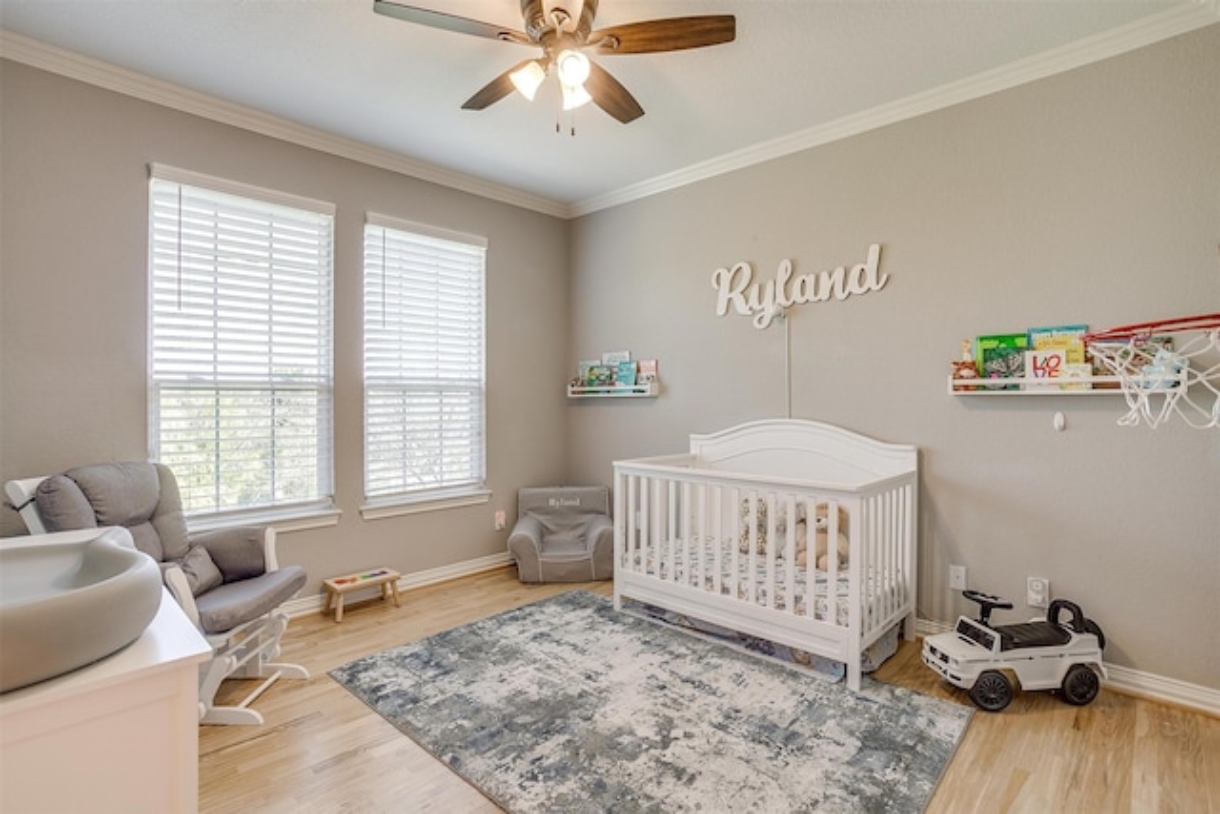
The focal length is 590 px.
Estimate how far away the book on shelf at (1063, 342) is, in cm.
243.4
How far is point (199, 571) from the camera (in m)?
2.414
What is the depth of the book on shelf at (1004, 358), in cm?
257.6
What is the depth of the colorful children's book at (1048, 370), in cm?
244.8
